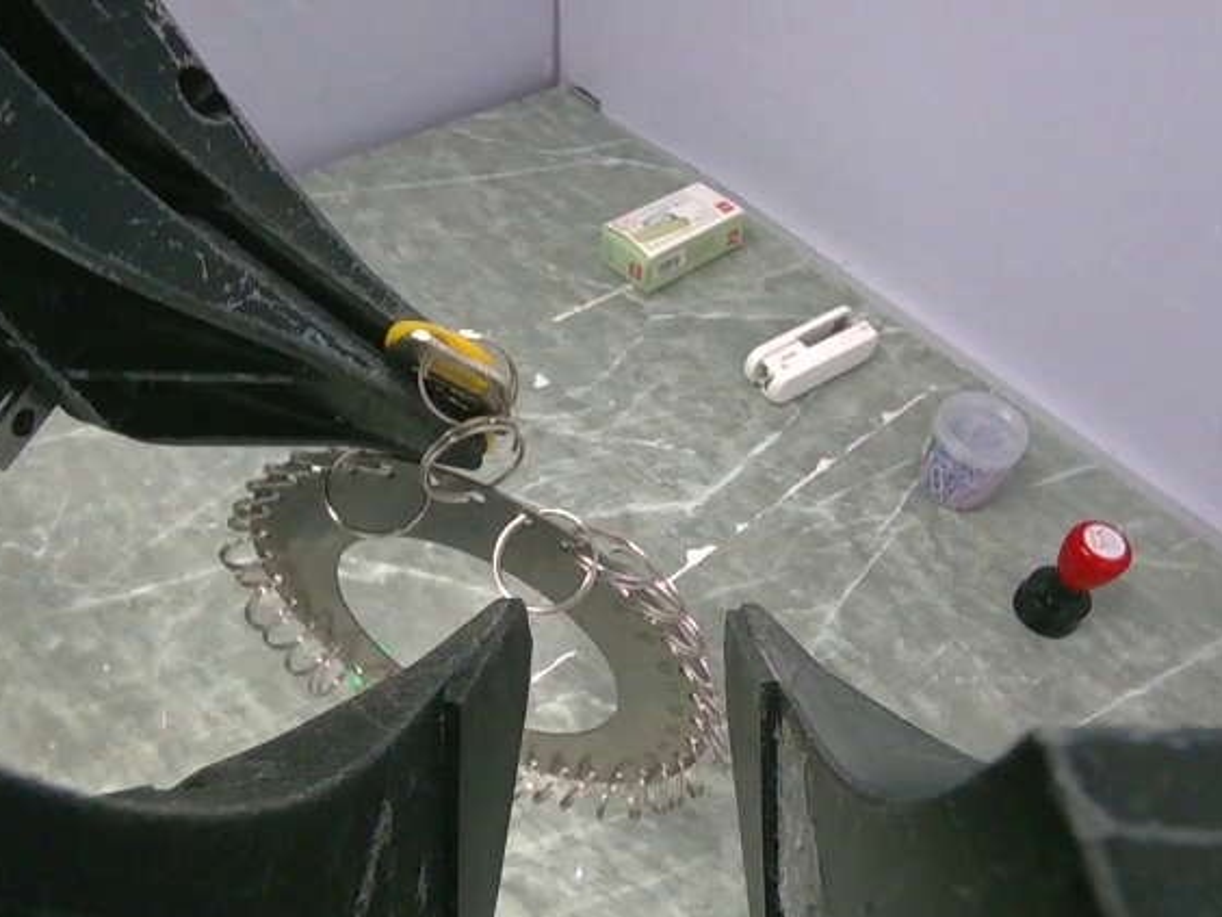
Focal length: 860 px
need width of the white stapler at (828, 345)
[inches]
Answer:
1.8in
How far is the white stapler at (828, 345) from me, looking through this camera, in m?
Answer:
0.617m
